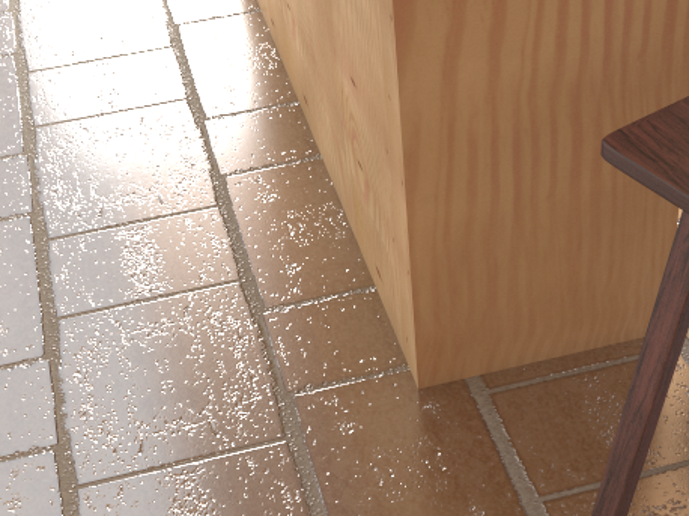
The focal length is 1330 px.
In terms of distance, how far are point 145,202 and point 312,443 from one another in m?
0.95

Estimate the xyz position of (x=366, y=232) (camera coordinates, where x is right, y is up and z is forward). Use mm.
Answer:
(48, 55, 2909)

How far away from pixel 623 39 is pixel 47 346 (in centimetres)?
137

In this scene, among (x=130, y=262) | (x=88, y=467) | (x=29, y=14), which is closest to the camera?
(x=88, y=467)

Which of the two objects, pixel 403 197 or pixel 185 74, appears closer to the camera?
pixel 403 197

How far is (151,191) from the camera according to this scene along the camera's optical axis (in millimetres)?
3301

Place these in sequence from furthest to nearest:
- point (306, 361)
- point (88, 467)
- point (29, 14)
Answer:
1. point (29, 14)
2. point (306, 361)
3. point (88, 467)

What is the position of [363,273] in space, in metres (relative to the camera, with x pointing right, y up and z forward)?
(0.04, -0.03, 2.98)

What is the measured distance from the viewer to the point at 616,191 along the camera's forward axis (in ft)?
8.16

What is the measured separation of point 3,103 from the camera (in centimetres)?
369

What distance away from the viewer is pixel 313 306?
2903 millimetres

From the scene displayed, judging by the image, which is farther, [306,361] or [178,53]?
[178,53]

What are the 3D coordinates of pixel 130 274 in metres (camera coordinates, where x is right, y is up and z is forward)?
(-0.48, -0.04, 3.05)

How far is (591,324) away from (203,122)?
1310mm

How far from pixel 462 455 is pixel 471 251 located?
39 centimetres

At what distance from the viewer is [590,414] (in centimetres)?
257

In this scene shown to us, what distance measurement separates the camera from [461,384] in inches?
105

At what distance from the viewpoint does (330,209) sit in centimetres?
318

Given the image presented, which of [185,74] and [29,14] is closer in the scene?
[185,74]

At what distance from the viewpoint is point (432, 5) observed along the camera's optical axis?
2.17m

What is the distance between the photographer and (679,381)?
2.62 meters

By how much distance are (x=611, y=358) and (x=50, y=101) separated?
5.83ft

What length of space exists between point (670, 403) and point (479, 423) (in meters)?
0.38
